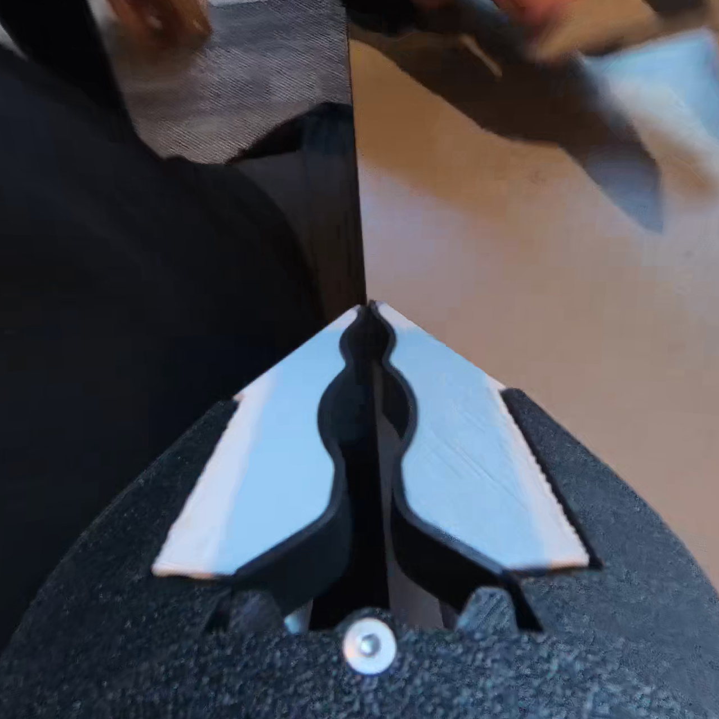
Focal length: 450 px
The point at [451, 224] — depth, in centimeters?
15.8 cm
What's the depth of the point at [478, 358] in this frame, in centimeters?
14.7 cm
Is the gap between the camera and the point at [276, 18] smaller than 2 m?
yes
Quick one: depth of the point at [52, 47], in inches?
11.2 in
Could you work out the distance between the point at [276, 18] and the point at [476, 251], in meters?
1.165 m
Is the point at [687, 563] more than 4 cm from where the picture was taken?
yes
